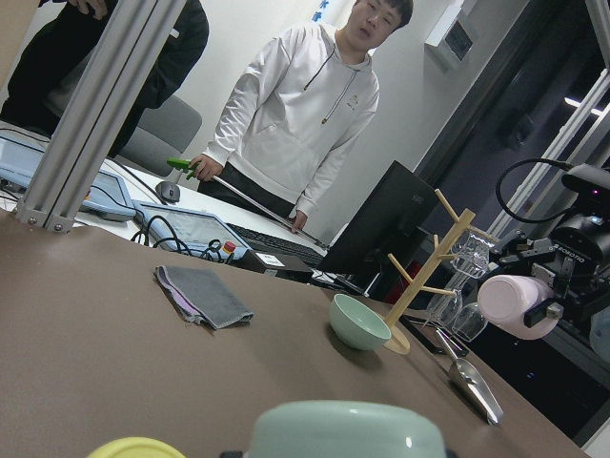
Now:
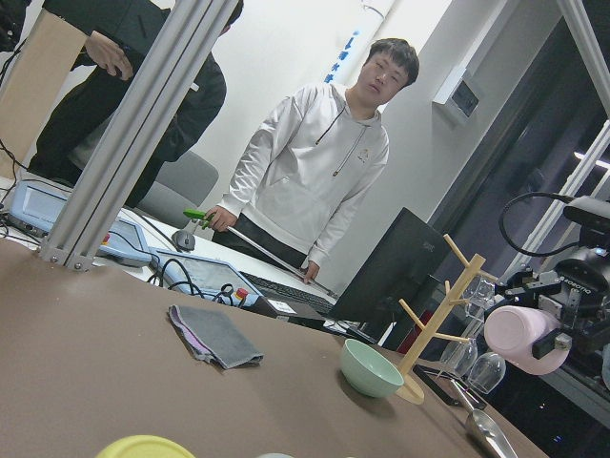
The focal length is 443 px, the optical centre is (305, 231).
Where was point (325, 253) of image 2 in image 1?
[313, 202]
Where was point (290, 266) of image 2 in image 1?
[277, 216]
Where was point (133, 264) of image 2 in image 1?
[117, 219]
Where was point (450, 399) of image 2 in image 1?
[434, 348]
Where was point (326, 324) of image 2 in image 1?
[314, 275]
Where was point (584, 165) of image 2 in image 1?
[579, 115]
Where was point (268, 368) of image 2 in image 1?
[258, 327]
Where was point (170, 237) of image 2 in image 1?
[153, 188]
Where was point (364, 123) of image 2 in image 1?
[354, 68]
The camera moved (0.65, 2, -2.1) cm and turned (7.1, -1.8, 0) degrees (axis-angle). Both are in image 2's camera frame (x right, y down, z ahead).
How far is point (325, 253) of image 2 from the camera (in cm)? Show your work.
Match in image 1: (313, 202)
Lens distortion: small
With the camera's turn undone = (313, 202) rotated by (-7.1, 1.8, 0) degrees = (327, 257)
Disparity in y = 257 - 253 = 4 px, too small to triangulate
Depth ≈ 185.9 cm
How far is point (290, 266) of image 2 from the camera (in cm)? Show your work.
Match in image 1: (277, 216)
Lens distortion: small
With the camera's turn undone = (277, 216) rotated by (-7.1, 1.8, 0) degrees = (291, 271)
Disparity in y = 271 - 266 = 5 px, too small to triangulate
Depth ≈ 176.3 cm
